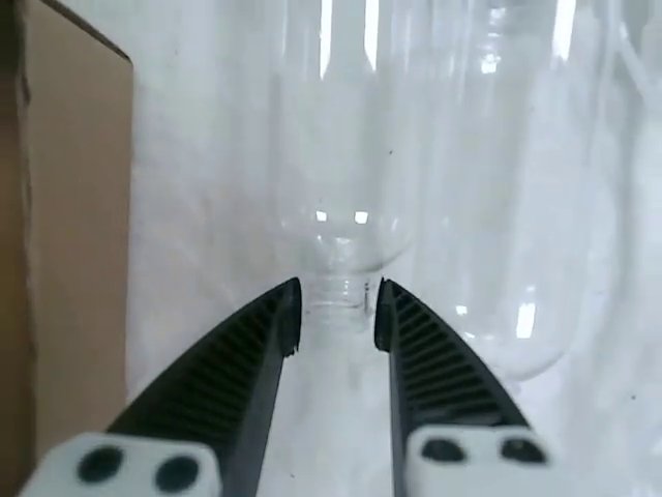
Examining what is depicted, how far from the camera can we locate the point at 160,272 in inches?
6.03

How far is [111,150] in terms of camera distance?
140mm

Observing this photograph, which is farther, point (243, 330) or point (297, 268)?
point (297, 268)

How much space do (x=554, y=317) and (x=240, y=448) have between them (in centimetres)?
11.0

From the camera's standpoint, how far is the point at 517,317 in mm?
151

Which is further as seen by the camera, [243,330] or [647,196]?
[647,196]

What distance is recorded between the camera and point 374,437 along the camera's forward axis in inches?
6.06

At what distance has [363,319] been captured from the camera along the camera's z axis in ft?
0.506

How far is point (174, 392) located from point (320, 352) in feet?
0.220

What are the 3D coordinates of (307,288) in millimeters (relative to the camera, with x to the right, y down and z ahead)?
(-11, 13, 154)

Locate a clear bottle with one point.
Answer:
[347, 154]

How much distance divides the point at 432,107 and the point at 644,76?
6.7 cm

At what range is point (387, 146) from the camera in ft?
0.496

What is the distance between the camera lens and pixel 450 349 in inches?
4.23

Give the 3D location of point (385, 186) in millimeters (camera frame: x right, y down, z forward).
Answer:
(14, -20, 151)

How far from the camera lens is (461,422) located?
8.5cm

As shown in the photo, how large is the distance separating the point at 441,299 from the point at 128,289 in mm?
104

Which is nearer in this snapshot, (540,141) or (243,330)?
(243,330)
